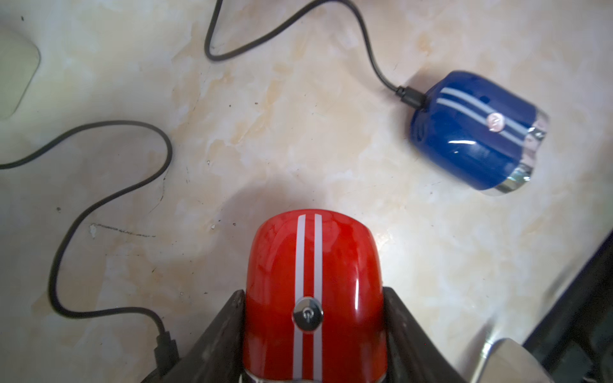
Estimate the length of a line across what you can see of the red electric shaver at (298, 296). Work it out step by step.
True size: about 5.1 cm
Endpoints: (246, 296), (382, 296)
Apparent size = 382 - 246 = 136 px
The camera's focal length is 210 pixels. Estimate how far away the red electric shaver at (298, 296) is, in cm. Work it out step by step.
Distance = focal length * true size / apparent size = 210 * 5.1 / 136 = 7.9 cm
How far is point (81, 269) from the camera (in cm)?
11.9
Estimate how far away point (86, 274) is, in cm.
11.9
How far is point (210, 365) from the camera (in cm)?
6.3
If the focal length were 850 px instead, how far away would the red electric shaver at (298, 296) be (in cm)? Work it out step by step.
Distance = focal length * true size / apparent size = 850 * 5.1 / 136 = 31.9 cm
